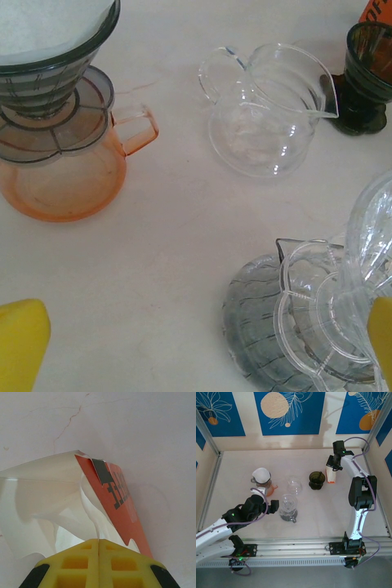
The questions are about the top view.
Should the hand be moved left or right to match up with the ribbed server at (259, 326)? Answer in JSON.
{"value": "right"}
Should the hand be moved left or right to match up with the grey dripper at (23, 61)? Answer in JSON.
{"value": "left"}
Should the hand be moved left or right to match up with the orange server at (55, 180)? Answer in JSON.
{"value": "left"}
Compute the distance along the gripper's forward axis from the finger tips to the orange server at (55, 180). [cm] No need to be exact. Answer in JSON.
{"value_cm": 19}
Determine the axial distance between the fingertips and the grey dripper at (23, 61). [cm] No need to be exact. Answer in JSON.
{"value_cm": 7}
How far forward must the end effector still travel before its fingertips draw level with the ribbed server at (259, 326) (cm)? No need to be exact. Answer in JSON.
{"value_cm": 9}
